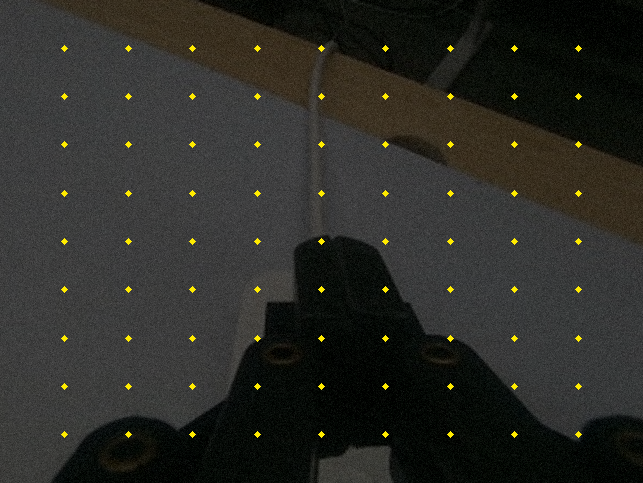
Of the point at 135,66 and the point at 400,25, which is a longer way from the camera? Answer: The point at 400,25.
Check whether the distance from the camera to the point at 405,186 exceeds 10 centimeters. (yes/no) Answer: Yes.
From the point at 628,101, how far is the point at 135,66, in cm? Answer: Around 163.2 centimeters.
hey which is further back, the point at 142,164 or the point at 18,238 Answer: The point at 142,164.
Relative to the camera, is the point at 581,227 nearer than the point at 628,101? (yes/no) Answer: Yes.
